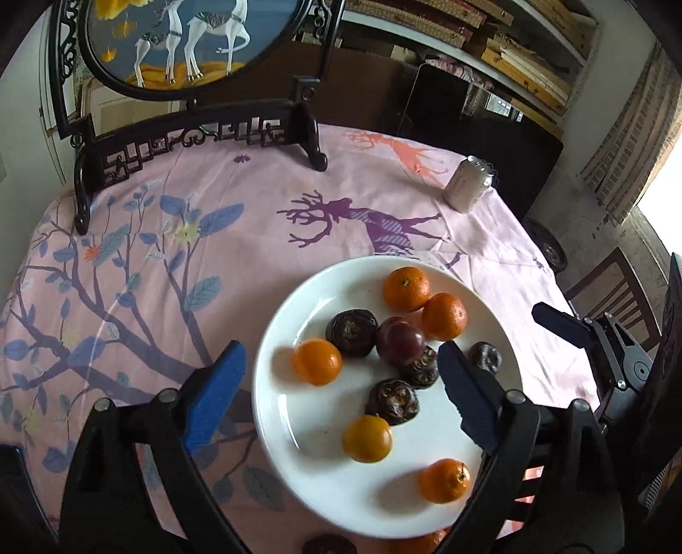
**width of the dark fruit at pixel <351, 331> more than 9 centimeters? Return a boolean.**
False

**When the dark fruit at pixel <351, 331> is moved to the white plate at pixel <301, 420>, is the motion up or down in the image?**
down

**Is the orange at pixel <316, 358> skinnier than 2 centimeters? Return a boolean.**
False

